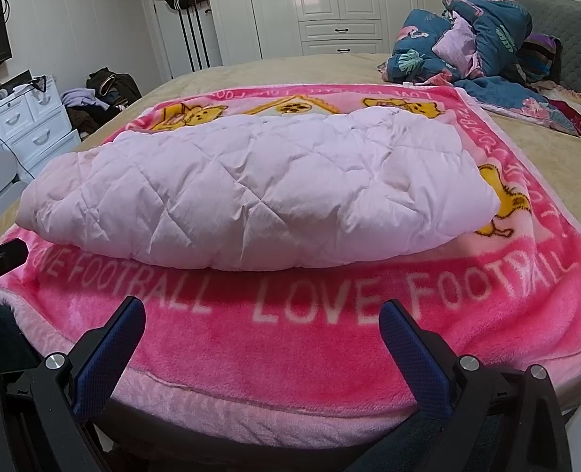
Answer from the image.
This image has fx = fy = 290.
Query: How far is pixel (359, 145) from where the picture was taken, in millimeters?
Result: Close to 285 millimeters.
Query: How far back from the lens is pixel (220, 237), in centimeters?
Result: I'd estimate 25.1 centimeters.
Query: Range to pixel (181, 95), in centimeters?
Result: The depth is 106.6 centimeters.
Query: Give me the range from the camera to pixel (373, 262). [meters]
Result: About 0.288 meters from the camera.
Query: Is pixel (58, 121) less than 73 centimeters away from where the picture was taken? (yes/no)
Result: No
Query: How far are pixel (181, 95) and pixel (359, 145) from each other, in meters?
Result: ~1.072 meters
